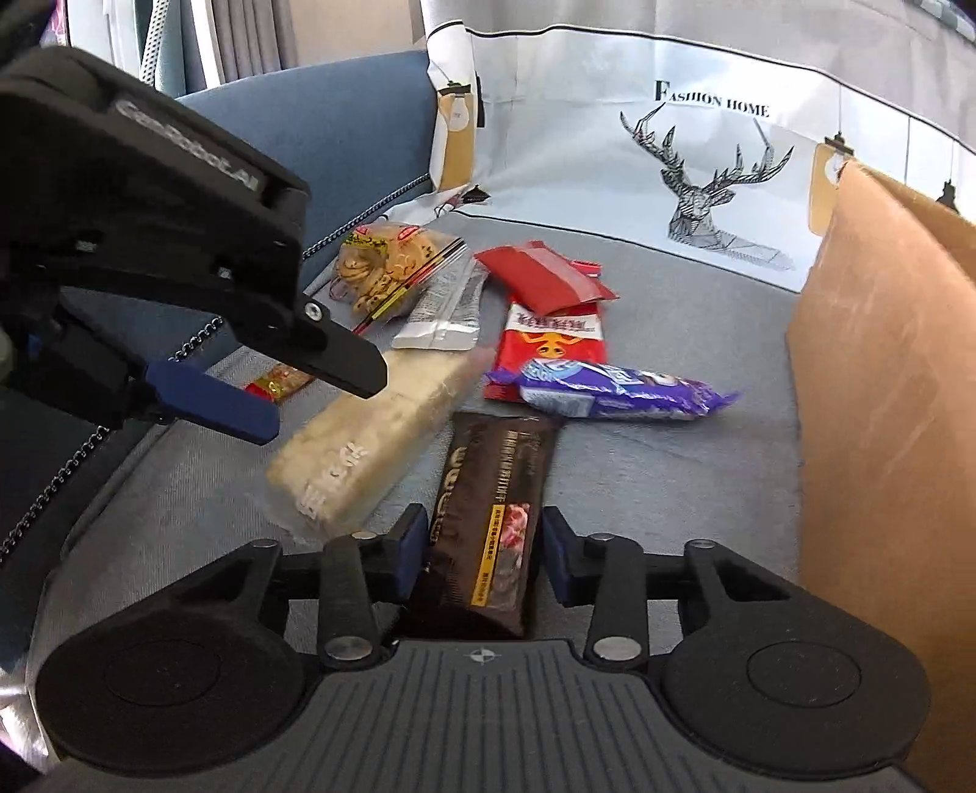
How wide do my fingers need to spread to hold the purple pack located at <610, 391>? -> 2.5 centimetres
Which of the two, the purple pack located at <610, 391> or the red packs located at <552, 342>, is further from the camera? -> the red packs
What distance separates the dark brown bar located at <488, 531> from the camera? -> 13.1 centimetres
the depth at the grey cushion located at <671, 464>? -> 19.5 centimetres
